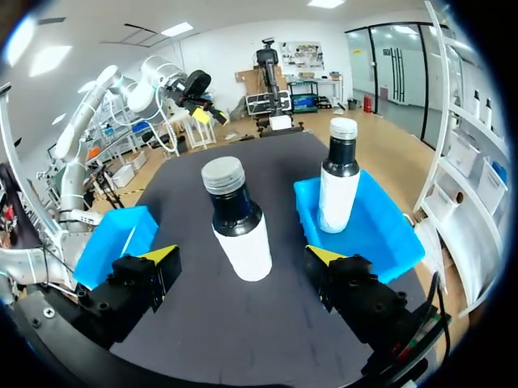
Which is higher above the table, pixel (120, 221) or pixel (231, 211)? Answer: Pixel (231, 211)
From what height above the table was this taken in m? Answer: About 0.271 m
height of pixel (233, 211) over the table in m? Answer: About 0.154 m
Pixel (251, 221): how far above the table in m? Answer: About 0.134 m
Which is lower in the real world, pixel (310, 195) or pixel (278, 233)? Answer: Pixel (278, 233)
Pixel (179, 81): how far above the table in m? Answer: About 0.308 m
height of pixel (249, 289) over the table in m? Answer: About 0.000 m
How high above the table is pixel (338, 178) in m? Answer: About 0.131 m
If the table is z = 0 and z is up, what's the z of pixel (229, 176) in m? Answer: About 0.192 m
